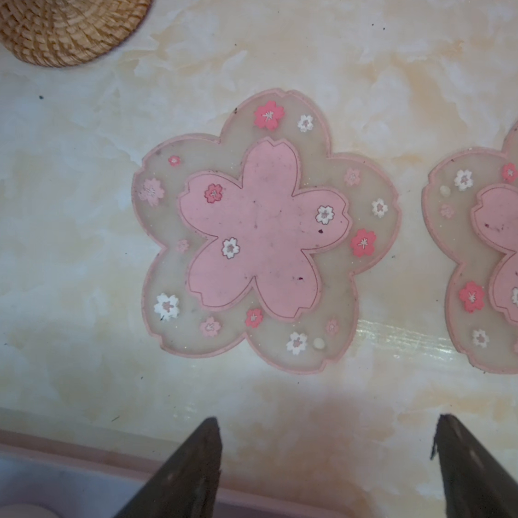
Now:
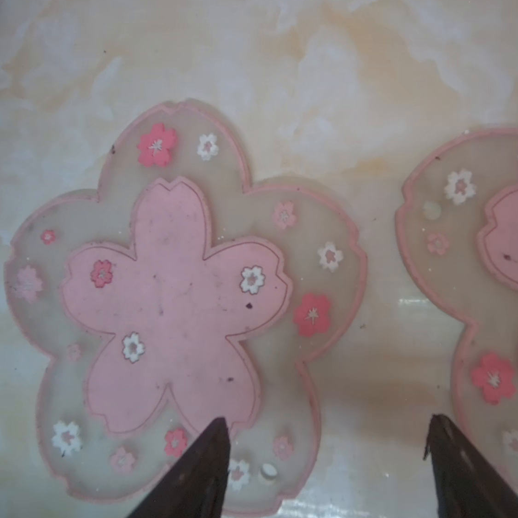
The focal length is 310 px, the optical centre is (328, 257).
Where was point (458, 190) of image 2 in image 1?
[463, 181]
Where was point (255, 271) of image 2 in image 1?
[328, 209]
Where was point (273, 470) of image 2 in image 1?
[322, 343]
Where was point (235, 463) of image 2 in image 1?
[296, 335]
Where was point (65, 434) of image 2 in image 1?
[165, 304]
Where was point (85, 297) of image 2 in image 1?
[196, 208]
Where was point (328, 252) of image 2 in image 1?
[379, 205]
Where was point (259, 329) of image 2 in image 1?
[325, 247]
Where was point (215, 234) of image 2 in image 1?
[302, 180]
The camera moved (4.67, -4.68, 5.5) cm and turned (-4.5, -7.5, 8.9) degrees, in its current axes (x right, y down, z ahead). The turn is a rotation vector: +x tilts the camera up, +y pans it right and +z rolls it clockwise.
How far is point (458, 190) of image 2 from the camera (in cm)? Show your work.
In image 1: (463, 181)
Lens distortion: small
Corrected for the turn = (463, 181) rotated by (4.5, 7.5, -8.9) degrees = (502, 123)
Parallax in y = 123 - 190 = -67 px
Pixels from centre = 123 - 257 = -134 px
Depth = (focal length * move down - pixels from centre * move ahead) / parallax = (310 * (-4.68) - (-134) * 5.5) / (-67) = (-1450.8 - (-737)) / (-67) = -713.8 / (-67) = 10.7 cm
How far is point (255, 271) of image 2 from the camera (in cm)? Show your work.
In image 1: (328, 209)
Lens distortion: small
Corrected for the turn = (328, 209) rotated by (4.5, 7.5, -8.9) degrees = (359, 181)
Parallax in x = 359 - 255 = 104 px
Pixels from centre = 359 - 328 = 31 px
Depth = (focal length * move right - pixels from centre * move ahead) / parallax = (310 * 4.67 - 31 * 5.5) / 104 = (1447.7 - 170.5) / 104 = 1277.2 / 104 = 12.3 cm
